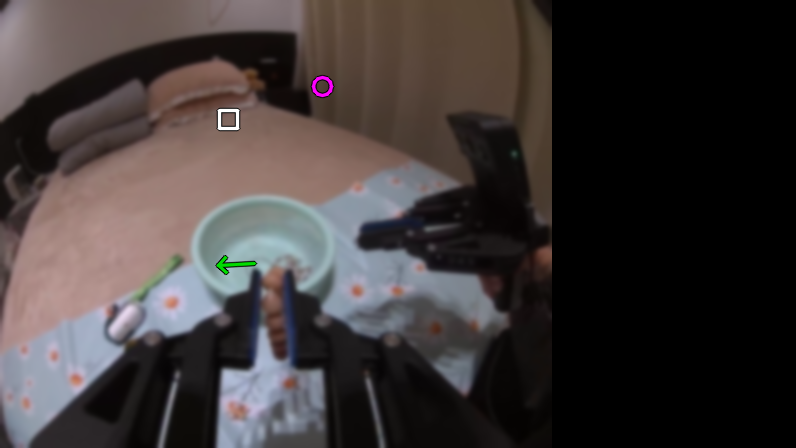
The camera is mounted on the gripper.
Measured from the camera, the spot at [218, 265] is 0.377 meters away.
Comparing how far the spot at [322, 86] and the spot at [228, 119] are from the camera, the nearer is the spot at [228, 119].
